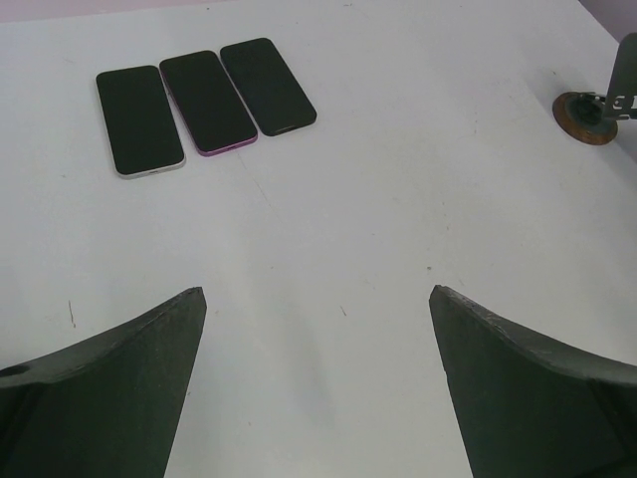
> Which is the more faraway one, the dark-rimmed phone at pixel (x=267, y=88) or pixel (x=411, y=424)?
the dark-rimmed phone at pixel (x=267, y=88)
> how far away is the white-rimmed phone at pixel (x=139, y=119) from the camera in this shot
approximately 42.0 centimeters
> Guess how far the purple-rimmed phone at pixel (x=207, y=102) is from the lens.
approximately 44.6 centimeters
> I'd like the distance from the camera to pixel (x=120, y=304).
approximately 34.1 centimeters
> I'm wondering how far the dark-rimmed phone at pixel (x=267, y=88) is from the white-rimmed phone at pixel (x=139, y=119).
approximately 15.2 centimeters
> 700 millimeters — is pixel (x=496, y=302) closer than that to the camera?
yes
